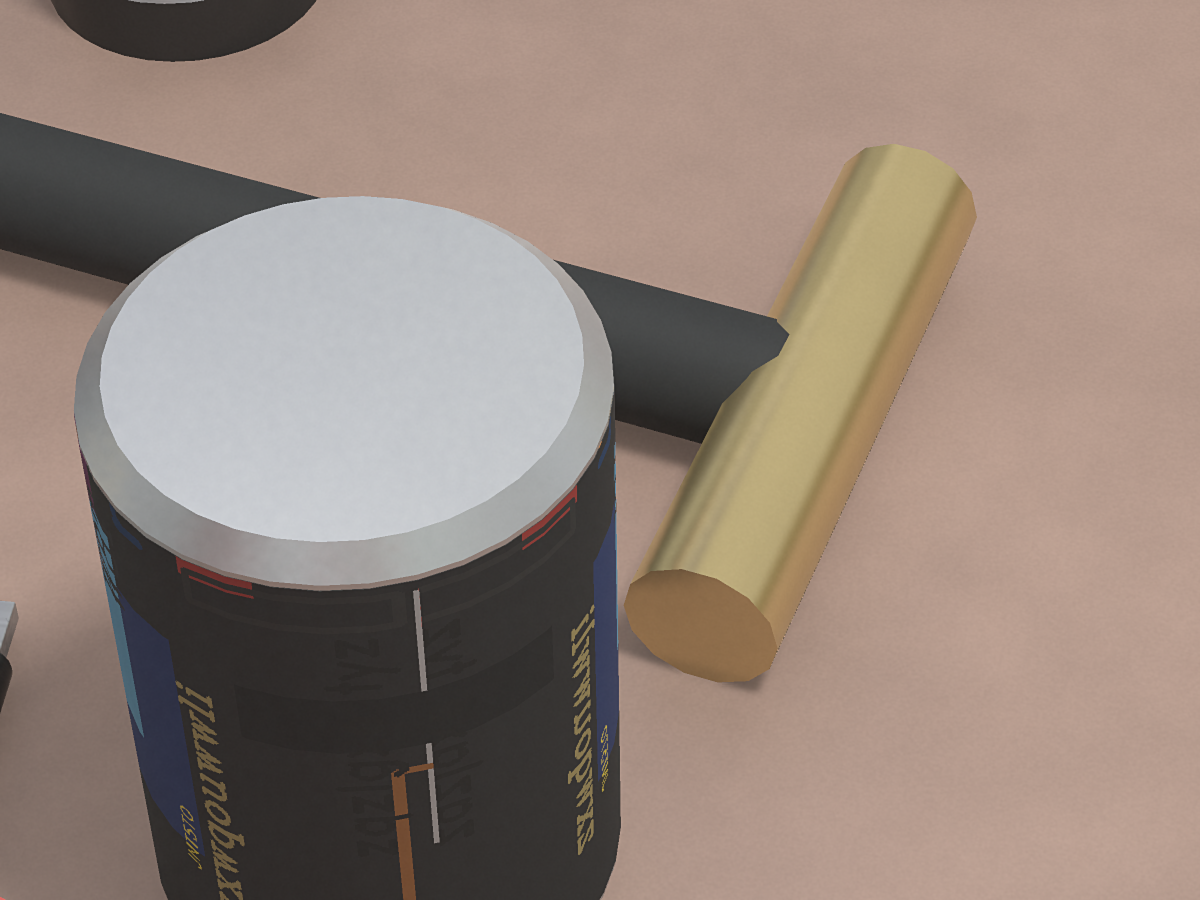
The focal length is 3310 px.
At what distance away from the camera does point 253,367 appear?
0.451 metres

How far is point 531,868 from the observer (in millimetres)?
490

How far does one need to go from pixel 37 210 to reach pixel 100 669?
9.6 cm

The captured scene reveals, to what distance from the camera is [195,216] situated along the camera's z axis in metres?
0.598

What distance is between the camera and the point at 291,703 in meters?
0.448

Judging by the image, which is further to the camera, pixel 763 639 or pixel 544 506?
pixel 763 639

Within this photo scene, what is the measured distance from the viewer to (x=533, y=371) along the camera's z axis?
45.0 centimetres

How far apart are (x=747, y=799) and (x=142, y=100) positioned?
0.208 m

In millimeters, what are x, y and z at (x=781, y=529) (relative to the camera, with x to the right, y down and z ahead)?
(30, 13, 545)

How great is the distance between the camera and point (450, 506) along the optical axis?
0.433 meters

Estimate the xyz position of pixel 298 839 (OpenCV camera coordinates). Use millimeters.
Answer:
(-43, 55, 472)

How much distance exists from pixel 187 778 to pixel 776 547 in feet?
0.379

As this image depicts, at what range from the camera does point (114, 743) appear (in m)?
0.547

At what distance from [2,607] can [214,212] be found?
3.38 inches

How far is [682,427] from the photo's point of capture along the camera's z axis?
22.77 inches

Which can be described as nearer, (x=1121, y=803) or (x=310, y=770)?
(x=310, y=770)

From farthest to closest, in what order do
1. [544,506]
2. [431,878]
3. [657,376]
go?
[657,376]
[431,878]
[544,506]

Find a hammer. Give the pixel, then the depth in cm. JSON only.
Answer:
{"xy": [673, 358], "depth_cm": 57.3}
